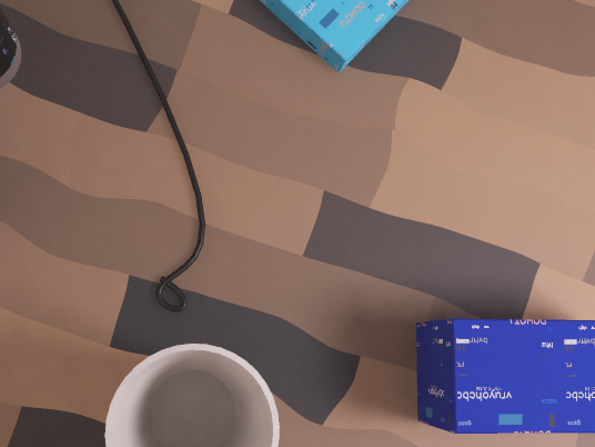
[request] Given 62 centimetres, is the box at [534, 376] nearer the camera than that?
[A] No [B] Yes
[reply] B
[request] distance camera the spot at [245, 398]
[A] 44 centimetres [B] 65 centimetres
[reply] A
[request] Checking: how far is the spot at [513, 405] from the spot at [265, 271]?
[A] 26 centimetres [B] 17 centimetres [C] 42 centimetres
[reply] B
[request] How distant is the box at [534, 376] from the spot at [289, 446]?
[A] 15 centimetres [B] 23 centimetres
[reply] A
